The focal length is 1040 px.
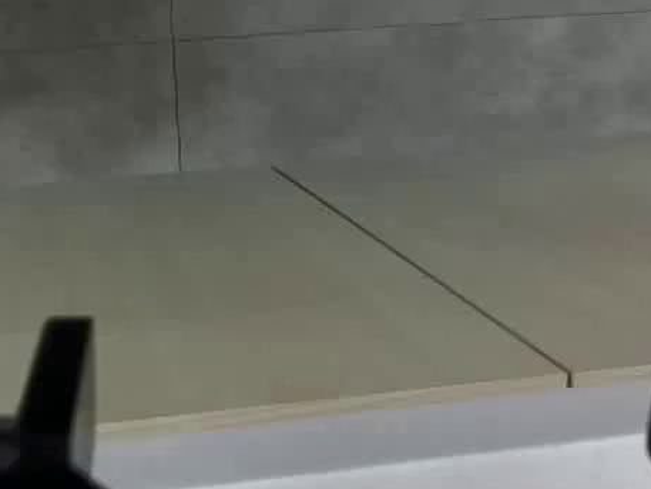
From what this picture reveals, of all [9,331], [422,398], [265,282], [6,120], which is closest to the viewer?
[422,398]

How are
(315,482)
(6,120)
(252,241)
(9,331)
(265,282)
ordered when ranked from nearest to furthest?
(315,482) → (9,331) → (265,282) → (252,241) → (6,120)

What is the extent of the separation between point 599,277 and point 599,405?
25.0 cm

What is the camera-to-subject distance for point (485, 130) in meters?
1.348

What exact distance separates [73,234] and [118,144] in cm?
41.4

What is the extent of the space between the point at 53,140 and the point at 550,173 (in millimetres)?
563

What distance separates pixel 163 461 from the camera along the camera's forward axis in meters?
0.361

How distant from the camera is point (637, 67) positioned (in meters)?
1.387

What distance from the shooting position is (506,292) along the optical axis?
620 mm

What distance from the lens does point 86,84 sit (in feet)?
3.927

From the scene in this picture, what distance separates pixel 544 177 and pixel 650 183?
8.9cm

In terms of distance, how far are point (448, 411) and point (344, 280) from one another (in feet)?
0.861

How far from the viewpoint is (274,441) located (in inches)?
14.83

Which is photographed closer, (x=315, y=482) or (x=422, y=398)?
(x=315, y=482)

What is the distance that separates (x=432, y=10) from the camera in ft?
4.249

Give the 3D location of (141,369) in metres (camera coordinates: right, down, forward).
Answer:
(-0.090, 0.061, 0.503)

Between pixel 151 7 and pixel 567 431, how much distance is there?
3.047 ft

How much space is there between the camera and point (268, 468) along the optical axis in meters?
0.362

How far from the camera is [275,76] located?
1.258 meters

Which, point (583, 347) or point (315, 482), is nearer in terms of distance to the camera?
point (315, 482)

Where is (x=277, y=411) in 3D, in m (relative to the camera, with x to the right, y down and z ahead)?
(-0.021, 0.072, 0.450)

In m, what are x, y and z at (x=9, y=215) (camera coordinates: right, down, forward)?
(-0.281, -0.025, 0.901)

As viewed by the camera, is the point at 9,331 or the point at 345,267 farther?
the point at 345,267
